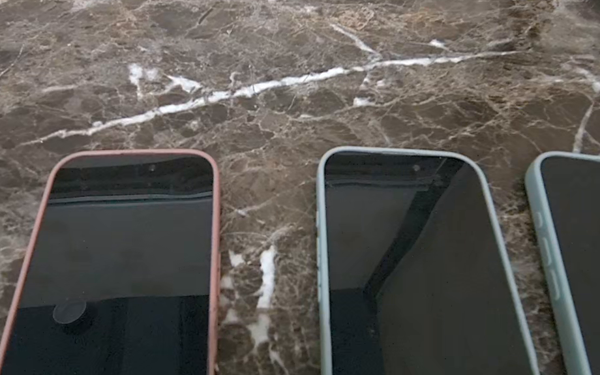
Query: How far from the camera would you say the spot at pixel x=505, y=143 is? Measure in millimeters. Leave out the unit.
Result: 232
Query: Need depth of the spot at pixel x=122, y=263 from the camera. Measure in millimeters. Leave out the unit.
Result: 171
Query: Find the distance between the spot at pixel x=219, y=365 and the camera. Measure in millimeters. Leave out the unit.
Result: 157
